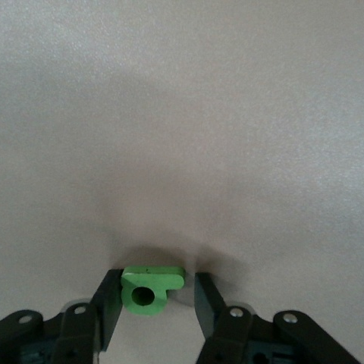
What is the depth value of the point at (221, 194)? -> 5.7 inches
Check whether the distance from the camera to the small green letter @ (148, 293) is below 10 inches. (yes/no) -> Yes
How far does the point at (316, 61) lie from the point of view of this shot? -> 5.2 inches
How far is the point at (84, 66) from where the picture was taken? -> 5.4 inches
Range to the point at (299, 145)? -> 5.4 inches
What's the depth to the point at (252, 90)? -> 5.3 inches
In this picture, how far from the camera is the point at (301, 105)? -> 5.3 inches
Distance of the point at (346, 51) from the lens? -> 5.1 inches
